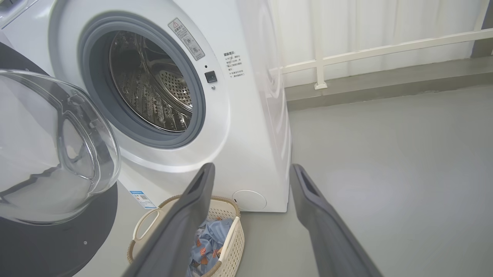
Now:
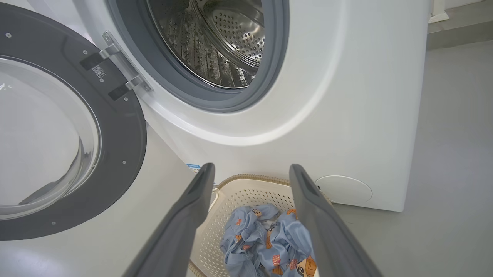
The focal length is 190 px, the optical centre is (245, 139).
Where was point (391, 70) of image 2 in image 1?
[255, 126]
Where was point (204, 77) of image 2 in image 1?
[151, 120]
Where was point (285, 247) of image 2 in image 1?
[209, 240]
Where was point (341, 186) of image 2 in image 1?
[248, 197]
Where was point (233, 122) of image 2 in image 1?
[172, 154]
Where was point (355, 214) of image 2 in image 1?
[261, 219]
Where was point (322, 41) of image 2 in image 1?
[223, 109]
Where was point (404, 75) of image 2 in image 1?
[261, 129]
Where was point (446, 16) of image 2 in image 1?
[325, 85]
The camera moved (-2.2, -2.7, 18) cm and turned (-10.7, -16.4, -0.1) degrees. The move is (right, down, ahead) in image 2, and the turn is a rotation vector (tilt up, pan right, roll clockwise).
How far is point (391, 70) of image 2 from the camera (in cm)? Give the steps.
In image 1: (255, 126)
Lens distortion: small
Corrected for the turn = (255, 126) rotated by (10.7, 16.4, 0.1) degrees = (313, 87)
Disparity in x = 313 - 391 = -78 px
Pixels from centre = 313 - 245 = 68 px
Depth = (focal length * move right - pixels from centre * move ahead) / disparity = (190 * (-2.2) - 68 * 18) / (-78) = (-418 - 1224) / (-78) = -1642 / (-78) = 21.1 cm
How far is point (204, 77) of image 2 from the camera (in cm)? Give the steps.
In image 1: (151, 120)
Lens distortion: small
Corrected for the turn = (151, 120) rotated by (10.7, 16.4, 0.1) degrees = (210, 86)
Disparity in y = 86 - 77 = 9 px, too small to triangulate
Estimated depth ~ 45.0 cm
